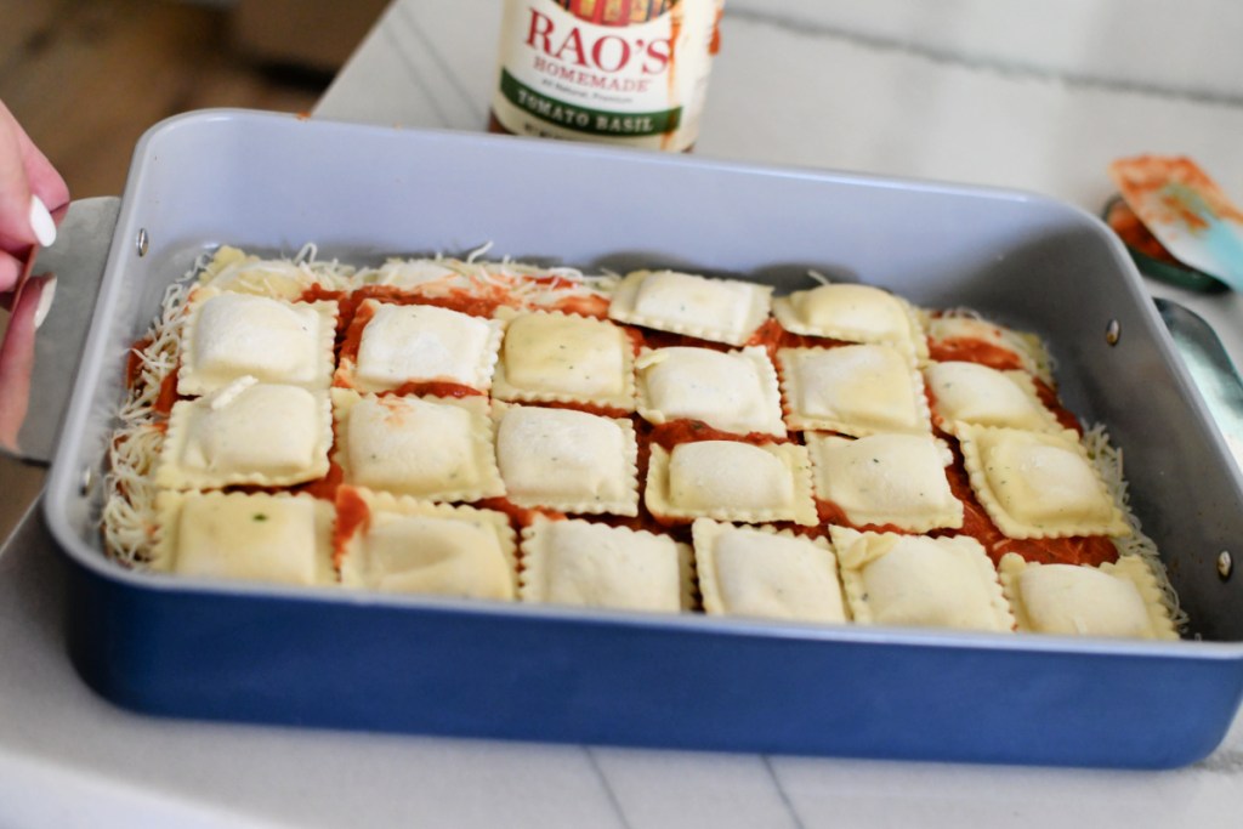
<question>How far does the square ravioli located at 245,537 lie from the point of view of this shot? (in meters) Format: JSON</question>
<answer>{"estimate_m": 0.590}</answer>
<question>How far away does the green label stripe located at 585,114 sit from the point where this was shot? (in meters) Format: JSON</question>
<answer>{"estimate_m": 0.737}</answer>
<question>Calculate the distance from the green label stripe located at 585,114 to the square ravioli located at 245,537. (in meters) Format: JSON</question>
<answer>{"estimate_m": 0.230}</answer>
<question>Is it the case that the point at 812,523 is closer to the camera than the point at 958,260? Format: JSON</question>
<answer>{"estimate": true}</answer>
